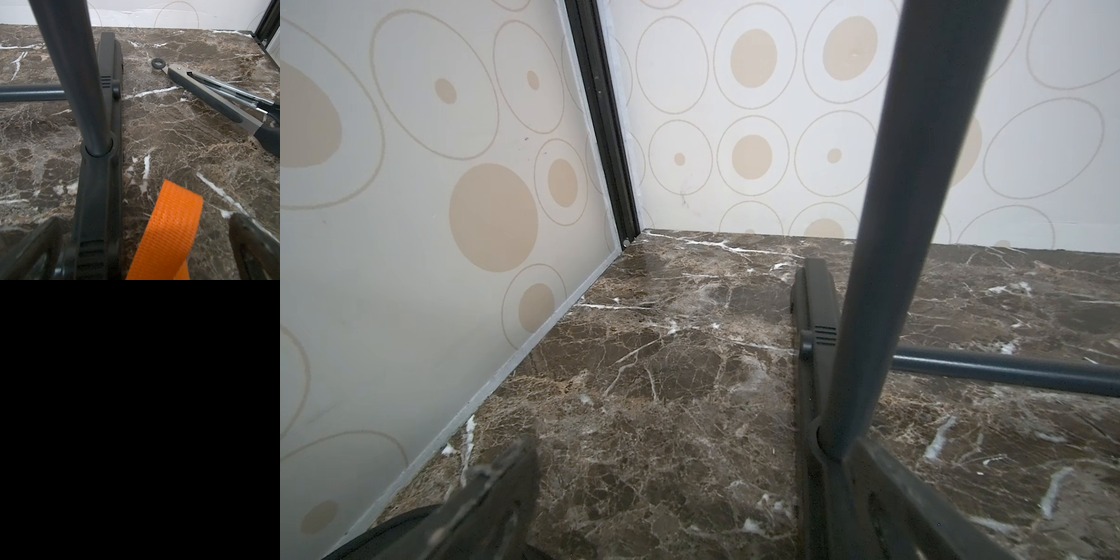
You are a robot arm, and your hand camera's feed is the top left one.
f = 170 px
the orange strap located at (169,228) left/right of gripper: right
